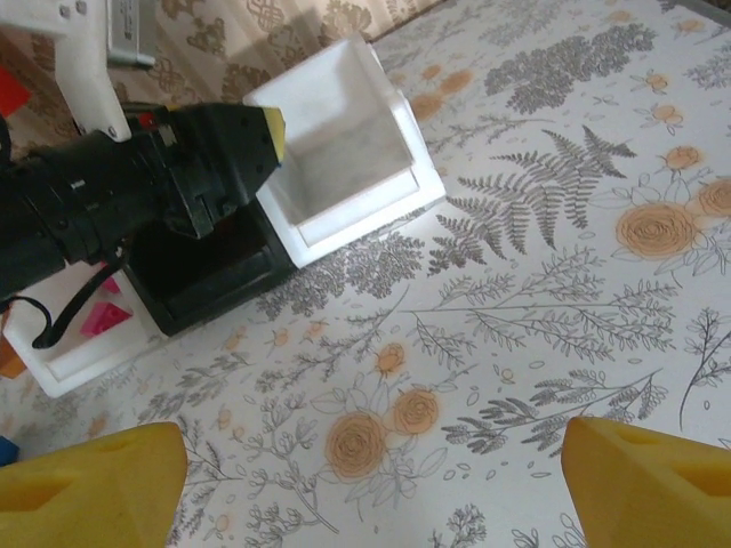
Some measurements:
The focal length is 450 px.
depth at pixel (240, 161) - 252 mm.
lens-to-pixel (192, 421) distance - 327 mm.
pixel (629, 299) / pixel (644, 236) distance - 43 mm.
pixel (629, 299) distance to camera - 242 mm.
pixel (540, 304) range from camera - 262 mm.
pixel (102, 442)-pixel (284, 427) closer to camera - Pixel (102, 442).
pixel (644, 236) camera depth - 258 mm.
